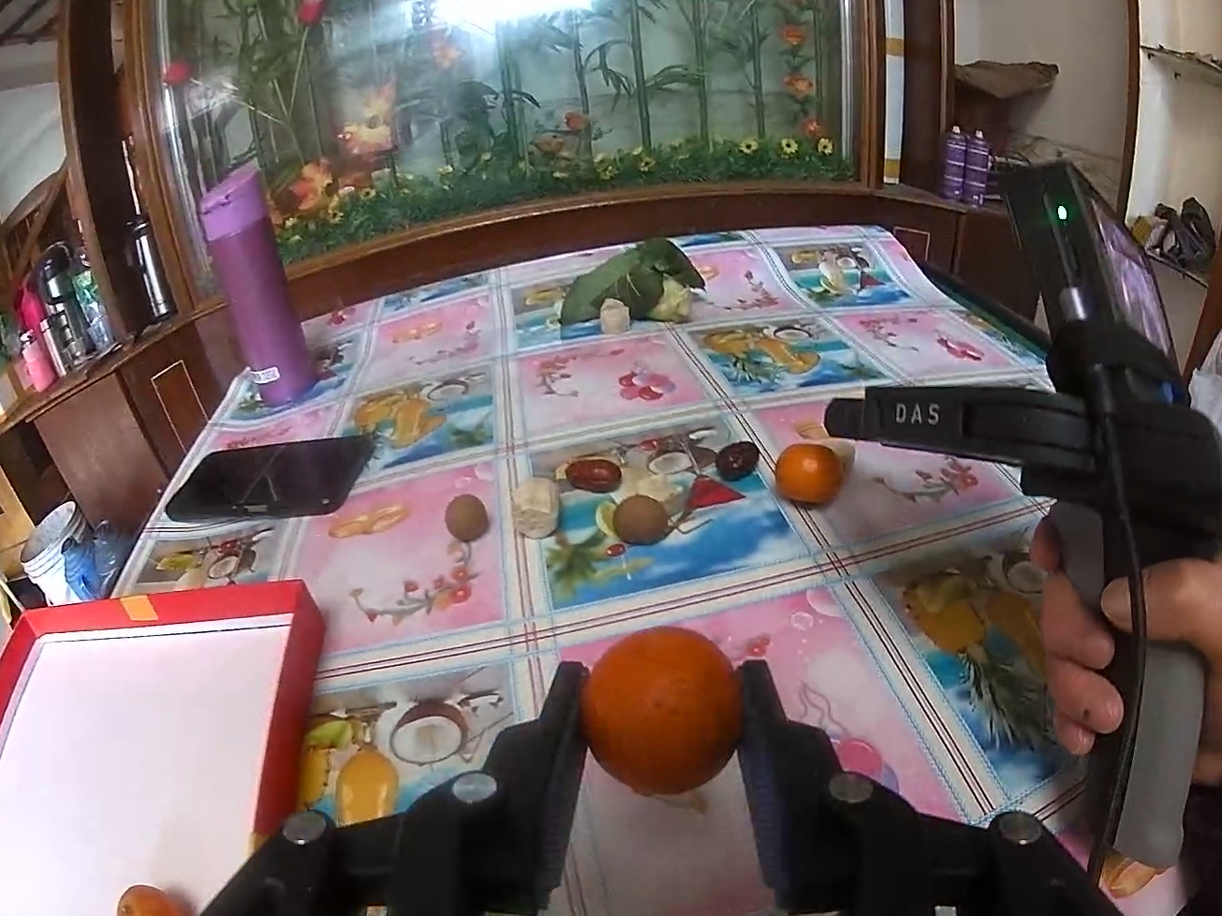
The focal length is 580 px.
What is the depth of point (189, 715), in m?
0.20
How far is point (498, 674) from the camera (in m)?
0.23
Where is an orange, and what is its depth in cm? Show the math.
Location: (659, 701)
Edge pixels: (581, 710), (741, 710)
Apparent span = 741 − 581 = 160 px
True span ≈ 2.9 cm
Distance = focal length × true span ÷ apparent span = 580 × 2.9 ÷ 160 = 10.5 cm
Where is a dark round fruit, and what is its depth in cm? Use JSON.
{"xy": [738, 461], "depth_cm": 31.1}
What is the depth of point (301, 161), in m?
0.94
